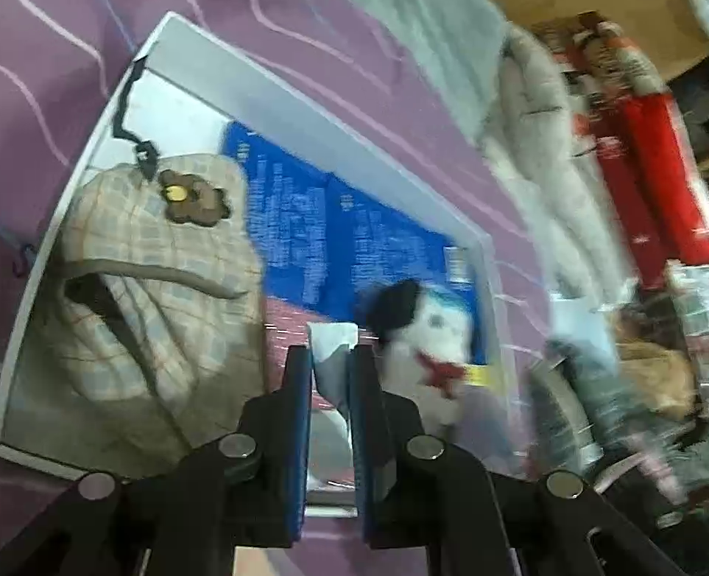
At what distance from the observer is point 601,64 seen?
2.272 feet

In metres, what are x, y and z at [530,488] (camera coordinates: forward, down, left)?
(0.077, 0.039, -0.034)

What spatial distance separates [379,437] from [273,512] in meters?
0.027

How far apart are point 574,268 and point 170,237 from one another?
913 millimetres

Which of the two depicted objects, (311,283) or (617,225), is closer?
(311,283)

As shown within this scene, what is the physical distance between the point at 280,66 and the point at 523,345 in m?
0.268

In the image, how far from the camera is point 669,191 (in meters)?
0.649

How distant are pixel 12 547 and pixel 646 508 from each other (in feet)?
0.584

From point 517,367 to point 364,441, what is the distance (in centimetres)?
26.5

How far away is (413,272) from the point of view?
0.278 meters

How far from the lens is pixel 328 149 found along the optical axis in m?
0.249

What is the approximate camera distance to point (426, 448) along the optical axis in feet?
0.277

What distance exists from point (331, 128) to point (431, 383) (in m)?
0.143

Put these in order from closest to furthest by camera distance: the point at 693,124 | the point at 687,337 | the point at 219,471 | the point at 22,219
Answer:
the point at 219,471 < the point at 22,219 < the point at 687,337 < the point at 693,124

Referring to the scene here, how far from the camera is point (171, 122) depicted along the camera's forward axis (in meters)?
0.192

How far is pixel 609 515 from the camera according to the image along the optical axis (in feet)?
0.207

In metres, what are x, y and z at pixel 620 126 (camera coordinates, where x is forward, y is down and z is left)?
(0.619, -0.252, -0.442)

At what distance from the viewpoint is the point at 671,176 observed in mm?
627

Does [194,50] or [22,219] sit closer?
[22,219]

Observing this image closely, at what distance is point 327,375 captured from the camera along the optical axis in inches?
5.08

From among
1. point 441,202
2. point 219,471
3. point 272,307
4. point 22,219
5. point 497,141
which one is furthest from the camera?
point 497,141

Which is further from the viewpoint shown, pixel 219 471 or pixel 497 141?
pixel 497 141

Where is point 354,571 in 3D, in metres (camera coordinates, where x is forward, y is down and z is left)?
(0.169, 0.123, -0.002)
